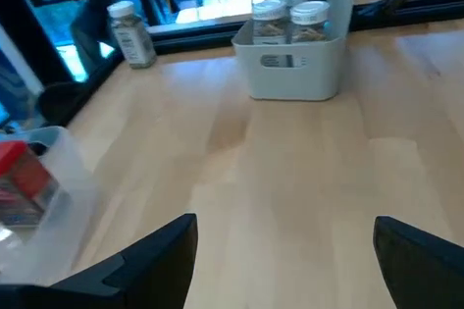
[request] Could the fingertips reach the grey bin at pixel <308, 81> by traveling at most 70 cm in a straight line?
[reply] Yes
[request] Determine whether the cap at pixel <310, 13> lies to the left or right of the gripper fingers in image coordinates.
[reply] Right
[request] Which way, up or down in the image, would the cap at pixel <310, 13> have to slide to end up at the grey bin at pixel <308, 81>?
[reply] Down
